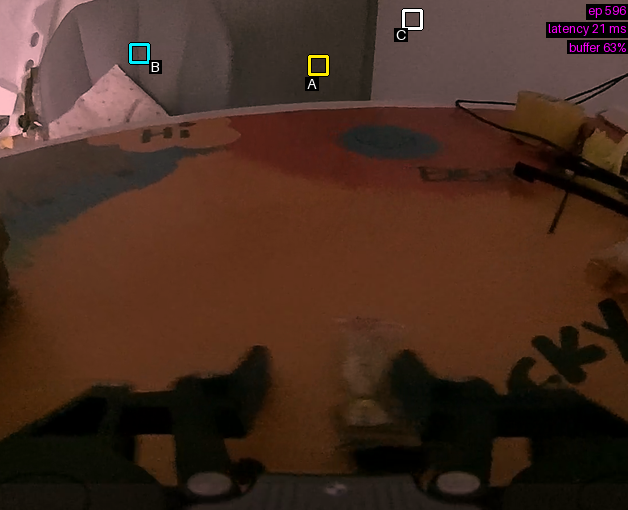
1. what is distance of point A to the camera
1.812 m.
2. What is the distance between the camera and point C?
1.407 m.
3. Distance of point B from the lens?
0.881 m.
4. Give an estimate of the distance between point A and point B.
1.097 m.
